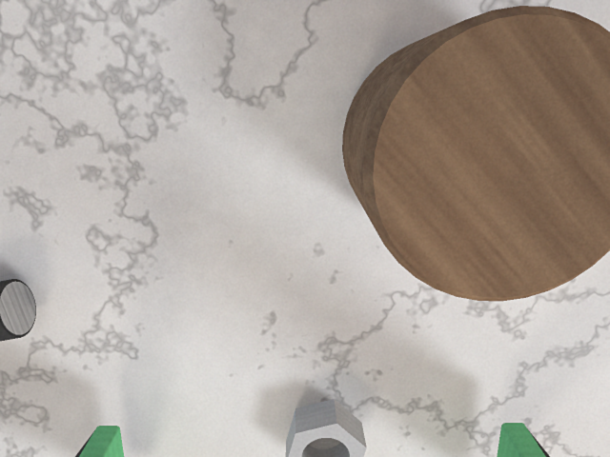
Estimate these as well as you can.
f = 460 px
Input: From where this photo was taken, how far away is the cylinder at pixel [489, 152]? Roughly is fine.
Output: Roughly 71 millimetres.
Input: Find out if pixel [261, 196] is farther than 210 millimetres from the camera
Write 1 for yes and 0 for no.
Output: 0
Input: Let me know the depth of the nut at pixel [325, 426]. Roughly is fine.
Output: It's 119 millimetres away.
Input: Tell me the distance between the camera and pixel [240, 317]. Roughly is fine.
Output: Depth: 121 millimetres.
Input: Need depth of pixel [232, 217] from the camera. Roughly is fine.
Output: 113 millimetres from the camera.
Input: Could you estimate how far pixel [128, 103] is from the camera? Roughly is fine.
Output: Estimated at 105 millimetres.
